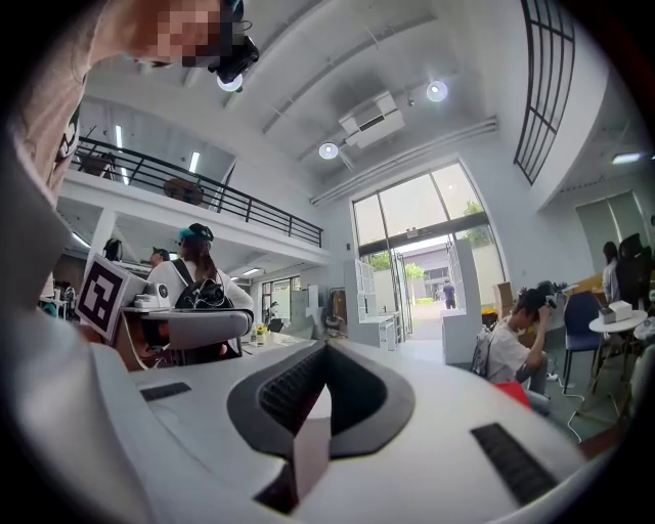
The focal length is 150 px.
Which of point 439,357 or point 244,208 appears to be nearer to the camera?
point 439,357

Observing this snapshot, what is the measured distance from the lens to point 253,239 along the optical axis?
2.92 m

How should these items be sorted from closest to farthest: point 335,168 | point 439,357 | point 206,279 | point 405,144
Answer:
point 206,279
point 439,357
point 405,144
point 335,168

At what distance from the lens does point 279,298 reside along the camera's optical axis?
15.872 feet

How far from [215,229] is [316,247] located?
227.6 cm

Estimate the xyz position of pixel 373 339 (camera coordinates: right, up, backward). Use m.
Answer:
(0.699, -1.191, -2.145)

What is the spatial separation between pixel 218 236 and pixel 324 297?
8.985 ft

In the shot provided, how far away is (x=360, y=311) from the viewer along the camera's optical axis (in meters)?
2.42

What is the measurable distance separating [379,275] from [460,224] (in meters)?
2.00

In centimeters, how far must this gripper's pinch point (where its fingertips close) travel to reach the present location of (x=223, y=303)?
73.4

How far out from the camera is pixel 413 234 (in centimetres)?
299.8

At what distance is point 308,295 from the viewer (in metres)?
4.10

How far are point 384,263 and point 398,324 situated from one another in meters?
1.37

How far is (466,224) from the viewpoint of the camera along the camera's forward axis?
7.626 ft

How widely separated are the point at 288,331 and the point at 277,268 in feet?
6.36

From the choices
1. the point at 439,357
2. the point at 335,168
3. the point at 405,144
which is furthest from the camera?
the point at 335,168

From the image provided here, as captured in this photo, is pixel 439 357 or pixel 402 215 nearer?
pixel 439 357

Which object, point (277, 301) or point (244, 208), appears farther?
point (277, 301)

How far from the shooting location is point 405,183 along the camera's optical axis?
3.24 meters

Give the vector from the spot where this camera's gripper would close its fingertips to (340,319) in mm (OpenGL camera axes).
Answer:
(317, -1313, -3320)

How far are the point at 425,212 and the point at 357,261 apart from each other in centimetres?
189.9

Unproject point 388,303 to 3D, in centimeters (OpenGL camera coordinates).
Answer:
(134.7, -93.8, -319.2)

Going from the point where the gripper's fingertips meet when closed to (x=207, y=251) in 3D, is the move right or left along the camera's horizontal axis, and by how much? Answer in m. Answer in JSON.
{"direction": "left", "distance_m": 0.622}

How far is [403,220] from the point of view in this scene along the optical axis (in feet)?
10.42

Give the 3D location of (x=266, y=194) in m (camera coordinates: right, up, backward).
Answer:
(-1.454, 1.589, -3.439)

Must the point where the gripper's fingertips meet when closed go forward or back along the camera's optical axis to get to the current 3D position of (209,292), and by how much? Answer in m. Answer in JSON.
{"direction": "forward", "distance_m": 0.482}

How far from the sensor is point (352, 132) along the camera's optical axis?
2.77 metres
